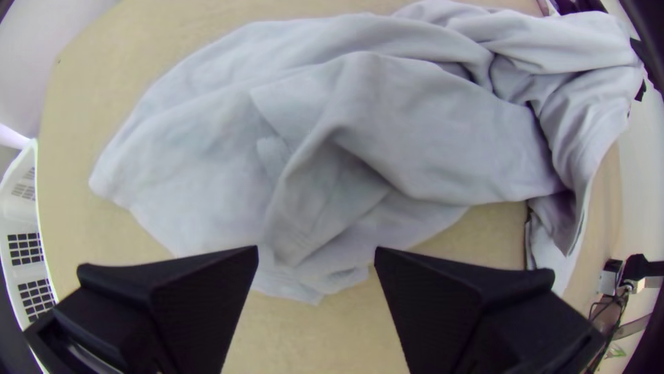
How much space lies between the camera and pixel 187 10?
164 millimetres

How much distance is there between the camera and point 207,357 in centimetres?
6.2

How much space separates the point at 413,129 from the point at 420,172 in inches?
0.90

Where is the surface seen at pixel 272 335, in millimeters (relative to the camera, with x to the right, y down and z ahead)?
(-33, 110, 157)

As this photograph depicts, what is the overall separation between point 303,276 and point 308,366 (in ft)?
0.291

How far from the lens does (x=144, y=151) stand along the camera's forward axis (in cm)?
14.6

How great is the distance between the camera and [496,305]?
3.9 centimetres

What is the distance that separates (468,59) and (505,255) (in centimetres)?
17.7

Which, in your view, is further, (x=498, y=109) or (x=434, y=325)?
(x=498, y=109)

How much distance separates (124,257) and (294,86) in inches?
7.74

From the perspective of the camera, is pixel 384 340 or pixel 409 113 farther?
pixel 384 340

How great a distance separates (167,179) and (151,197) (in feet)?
0.072

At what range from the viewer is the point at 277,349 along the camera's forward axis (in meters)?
0.157

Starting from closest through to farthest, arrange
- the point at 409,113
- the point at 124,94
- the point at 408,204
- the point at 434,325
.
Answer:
the point at 434,325 → the point at 409,113 → the point at 408,204 → the point at 124,94

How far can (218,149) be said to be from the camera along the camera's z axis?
0.150m

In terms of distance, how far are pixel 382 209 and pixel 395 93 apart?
0.066 meters

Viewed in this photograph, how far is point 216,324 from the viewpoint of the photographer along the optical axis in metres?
0.070

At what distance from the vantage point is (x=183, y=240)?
0.156 meters

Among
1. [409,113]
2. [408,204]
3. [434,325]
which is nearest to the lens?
[434,325]

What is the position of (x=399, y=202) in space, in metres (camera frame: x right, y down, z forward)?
(0.049, 0.006, 0.135)

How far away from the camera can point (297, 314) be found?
159mm

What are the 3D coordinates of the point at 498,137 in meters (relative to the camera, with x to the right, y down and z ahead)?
(0.121, -0.036, 0.121)

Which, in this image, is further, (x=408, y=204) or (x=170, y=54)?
(x=170, y=54)
